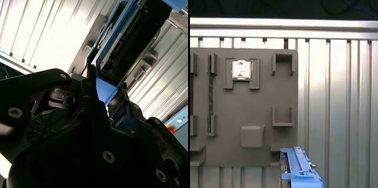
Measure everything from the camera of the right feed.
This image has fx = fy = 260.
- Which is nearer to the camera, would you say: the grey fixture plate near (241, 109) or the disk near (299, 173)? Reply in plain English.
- For the grey fixture plate near (241, 109) versus the disk near (299, 173), closer to the camera is the disk.
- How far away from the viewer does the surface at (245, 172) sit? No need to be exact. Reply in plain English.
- The range from the camera to the surface at (245, 172) is 46 centimeters.
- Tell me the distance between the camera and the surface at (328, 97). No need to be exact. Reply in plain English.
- From the lens, the surface at (328, 97) is about 48 centimeters away.
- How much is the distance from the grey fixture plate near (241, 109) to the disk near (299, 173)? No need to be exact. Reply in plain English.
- The straight-line distance between the grey fixture plate near (241, 109) and the disk near (299, 173) is 31 centimeters.
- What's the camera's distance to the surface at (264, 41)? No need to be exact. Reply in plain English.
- The camera sees the surface at (264, 41) at a depth of 49 centimeters.
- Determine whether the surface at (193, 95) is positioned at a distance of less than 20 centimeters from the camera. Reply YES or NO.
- NO.
